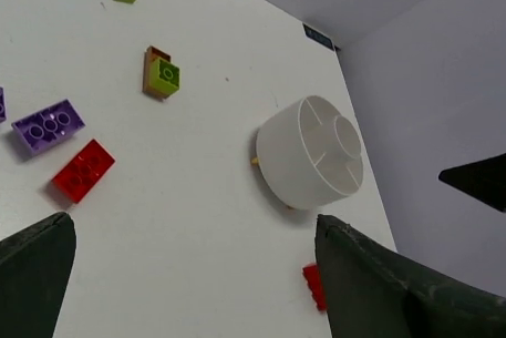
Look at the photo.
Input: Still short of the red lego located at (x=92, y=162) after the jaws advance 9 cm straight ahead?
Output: yes
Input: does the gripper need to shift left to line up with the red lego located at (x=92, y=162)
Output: yes
